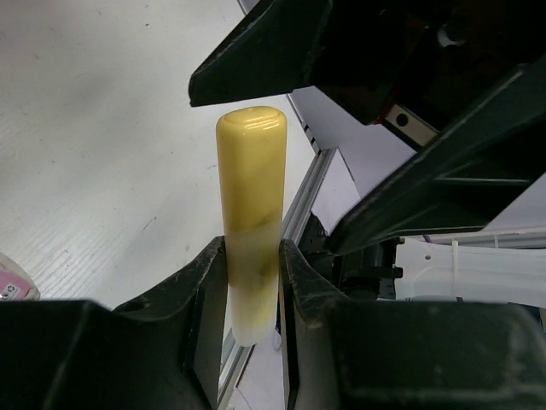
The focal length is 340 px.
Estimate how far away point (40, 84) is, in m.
0.254
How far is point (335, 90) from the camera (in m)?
0.171
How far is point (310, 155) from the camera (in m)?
0.599
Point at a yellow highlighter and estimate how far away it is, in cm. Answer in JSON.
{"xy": [251, 134], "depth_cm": 10.2}
